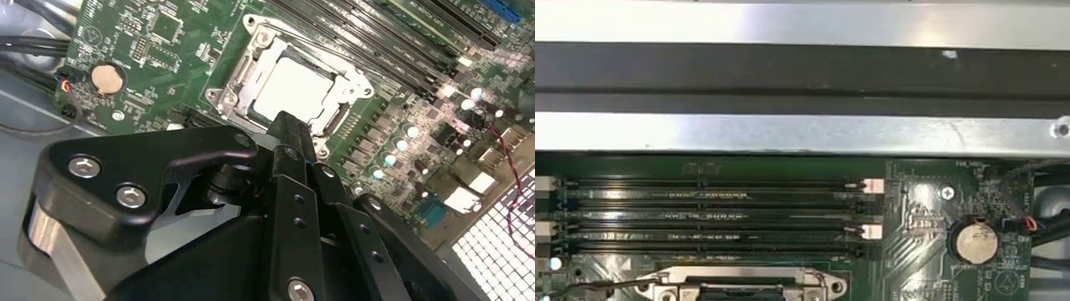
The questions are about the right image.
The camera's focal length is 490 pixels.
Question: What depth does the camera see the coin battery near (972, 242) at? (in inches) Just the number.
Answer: 9

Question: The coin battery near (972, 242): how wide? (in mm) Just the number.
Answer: 24

